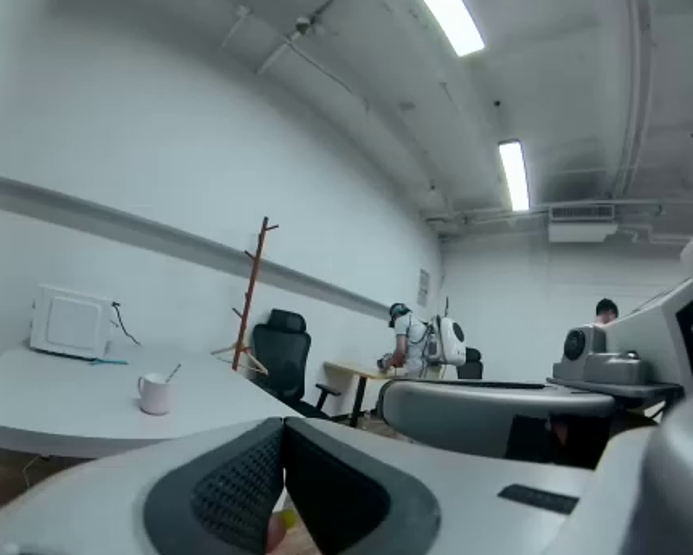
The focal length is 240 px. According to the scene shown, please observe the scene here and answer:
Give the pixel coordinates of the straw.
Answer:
(171, 371)

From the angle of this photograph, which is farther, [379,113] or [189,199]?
[379,113]

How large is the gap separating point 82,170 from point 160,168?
45.4 centimetres

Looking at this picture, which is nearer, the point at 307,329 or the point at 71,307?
the point at 71,307

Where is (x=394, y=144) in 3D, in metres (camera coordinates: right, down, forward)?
(0.563, -1.448, 2.599)

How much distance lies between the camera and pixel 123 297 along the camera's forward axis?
40.68 inches

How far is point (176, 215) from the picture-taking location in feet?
3.974

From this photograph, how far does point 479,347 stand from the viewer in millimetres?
3806

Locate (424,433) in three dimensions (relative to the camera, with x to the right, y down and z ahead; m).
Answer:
(0.037, 0.067, 0.097)

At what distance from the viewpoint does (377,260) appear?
111.82 inches

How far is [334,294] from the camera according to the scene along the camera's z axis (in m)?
2.449

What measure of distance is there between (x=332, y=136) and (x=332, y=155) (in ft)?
0.746

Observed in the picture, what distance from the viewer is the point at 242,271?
66.70 inches

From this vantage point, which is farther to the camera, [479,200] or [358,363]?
[479,200]

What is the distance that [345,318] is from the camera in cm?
257.0

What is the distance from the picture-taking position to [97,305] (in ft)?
1.895

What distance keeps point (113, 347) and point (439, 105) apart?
3.259 metres

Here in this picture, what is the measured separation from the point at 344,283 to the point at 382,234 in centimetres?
91.9
